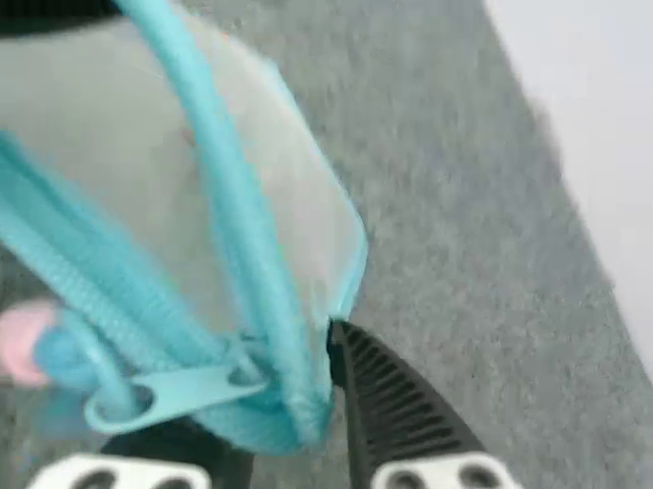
less depth (the spot at pixel x=197, y=429 vs the spot at pixel x=443, y=116): The spot at pixel x=197, y=429
less depth (the spot at pixel x=346, y=332 vs the spot at pixel x=385, y=312): The spot at pixel x=346, y=332
real distance the spot at pixel x=353, y=35 to the spot at pixel x=443, y=116: 8.9 cm
lens-to-spot at pixel x=353, y=35 distance: 30.9 cm
lens-to-spot at pixel x=487, y=377 distance: 33.2 cm
